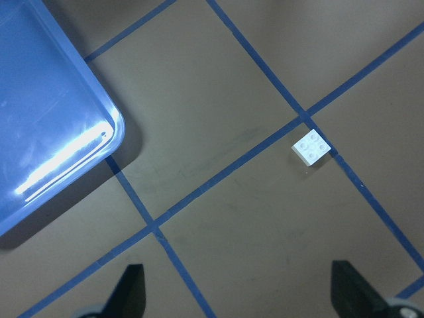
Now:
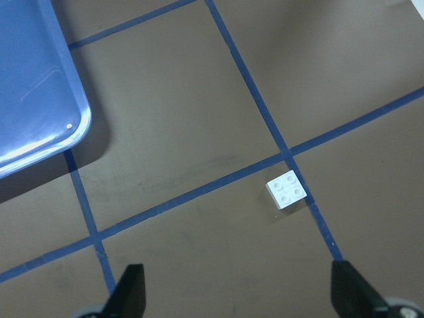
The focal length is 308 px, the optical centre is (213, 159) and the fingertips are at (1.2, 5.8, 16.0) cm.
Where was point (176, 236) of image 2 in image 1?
[223, 209]
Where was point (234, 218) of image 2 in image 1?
[270, 182]
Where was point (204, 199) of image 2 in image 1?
[240, 172]
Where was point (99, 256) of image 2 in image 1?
[160, 240]
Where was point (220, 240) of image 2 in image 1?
[262, 204]
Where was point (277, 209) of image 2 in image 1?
[306, 166]
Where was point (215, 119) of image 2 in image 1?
[233, 98]
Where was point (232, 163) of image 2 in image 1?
[258, 135]
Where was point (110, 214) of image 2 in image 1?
[161, 203]
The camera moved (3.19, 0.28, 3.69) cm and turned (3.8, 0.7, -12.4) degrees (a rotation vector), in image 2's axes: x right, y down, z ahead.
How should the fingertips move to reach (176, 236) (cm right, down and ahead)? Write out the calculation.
Match in image 1: (223, 209)
Lens distortion: small
Corrected for the turn = (223, 209) rotated by (-3.8, -0.7, 12.4) degrees = (206, 231)
Shift in x = 206 - 176 = 30 px
Pixels from centre = 206 - 213 = -7 px
Depth = (focal length × move right - pixels from centre × move ahead) / shift = (308 × 3.19 - (-7) × 3.69) / 30 = (982.52 - (-25.83)) / 30 = 1008.35 / 30 = 33.6 cm
Right of the camera = (x - centre x) × depth / focal length = (176 - 213) × 33.6 / 308 = -4.0 cm
Down from the camera = (y - centre y) × depth / focal length = (236 - 159) × 33.6 / 308 = 8.4 cm
From the fingertips = (right, down, depth) - fingertips = (-4.0, 8.4, 33.6) - (1.2, 5.8, 16.0) = (-5.2, 2.6, 17.6) cm
Between the fingers? no
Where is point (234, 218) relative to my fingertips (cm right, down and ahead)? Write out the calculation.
Match in image 1: (270, 182)
Lens distortion: small
Corrected for the turn = (270, 182) rotated by (-3.8, -0.7, 12.4) degrees = (258, 214)
Shift in x = 258 - 234 = 24 px
Pixels from centre = 258 - 213 = 45 px
Depth = (focal length × move right - pixels from centre × move ahead) / shift = (308 × 3.19 - 45 × 3.69) / 24 = (982.52 - 166.05) / 24 = 816.47 / 24 = 34.0 cm
Right of the camera = (x - centre x) × depth / focal length = (234 - 213) × 34.0 / 308 = 2.3 cm
Down from the camera = (y - centre y) × depth / focal length = (218 - 159) × 34.0 / 308 = 6.5 cm
From the fingertips = (right, down, depth) - fingertips = (2.3, 6.5, 34.0) - (1.2, 5.8, 16.0) = (1.1, 0.7, 18.0) cm
Between the fingers? no
